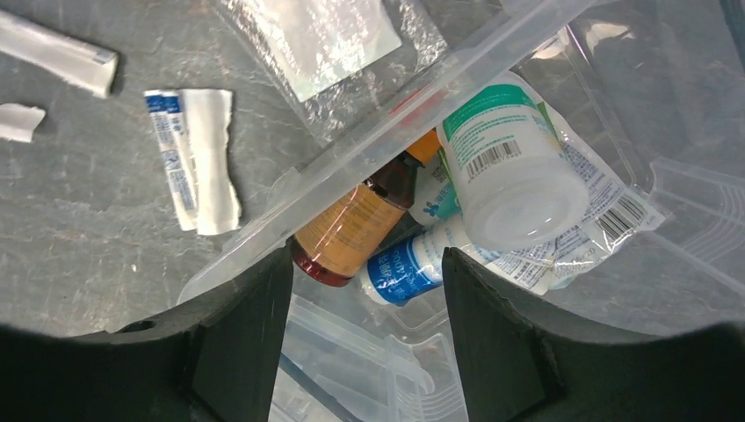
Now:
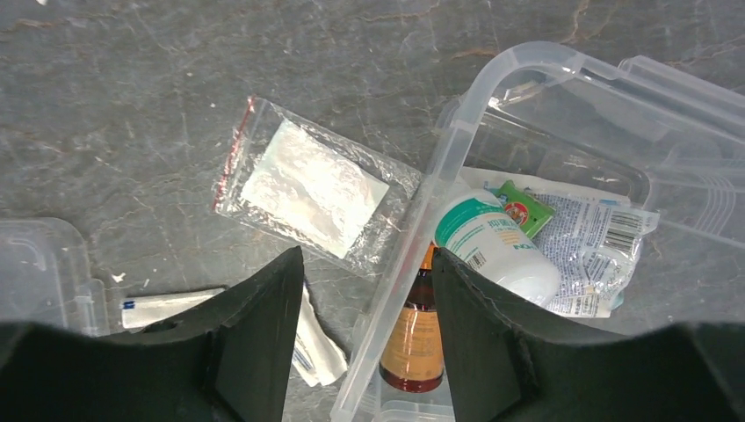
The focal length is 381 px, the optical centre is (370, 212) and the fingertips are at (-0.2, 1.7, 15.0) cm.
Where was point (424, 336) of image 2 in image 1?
[364, 225]
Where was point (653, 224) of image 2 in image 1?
[654, 224]
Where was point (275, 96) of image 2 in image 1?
out of view
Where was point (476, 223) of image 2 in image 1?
[518, 111]
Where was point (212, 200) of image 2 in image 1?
out of view
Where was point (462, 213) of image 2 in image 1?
[502, 94]
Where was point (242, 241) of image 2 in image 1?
[172, 5]
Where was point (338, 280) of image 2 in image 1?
[274, 123]
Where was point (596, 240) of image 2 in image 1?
[592, 213]
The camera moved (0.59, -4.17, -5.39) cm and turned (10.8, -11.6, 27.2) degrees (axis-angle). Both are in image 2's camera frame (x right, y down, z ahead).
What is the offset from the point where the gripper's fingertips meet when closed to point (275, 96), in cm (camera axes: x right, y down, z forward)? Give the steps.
Match in image 1: out of view, so can't triangulate
Depth ≈ 26.4 cm
Right of the camera = (x − centre x) × depth ÷ focal length = (275 − 370) × 26.4 ÷ 381 = -6.6 cm
Down from the camera = (y − centre y) × depth ÷ focal length = (96 − 212) × 26.4 ÷ 381 = -8.0 cm
Offset = (right, down, depth) − fingertips = (-6.6, -8.0, 26.4) − (-0.2, 1.7, 15.0) = (-6.4, -9.7, 11.4) cm
Would closing now pinch that exact spot? no
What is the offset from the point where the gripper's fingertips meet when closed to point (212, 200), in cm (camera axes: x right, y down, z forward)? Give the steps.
Match in image 1: out of view, so can't triangulate
Depth ≈ 27.9 cm
Right of the camera = (x − centre x) × depth ÷ focal length = (212 − 370) × 27.9 ÷ 381 = -11.6 cm
Down from the camera = (y − centre y) × depth ÷ focal length = (200 − 212) × 27.9 ÷ 381 = -0.9 cm
Offset = (right, down, depth) − fingertips = (-11.6, -0.9, 27.9) − (-0.2, 1.7, 15.0) = (-11.4, -2.6, 12.9) cm
Would closing now pinch that exact spot? no
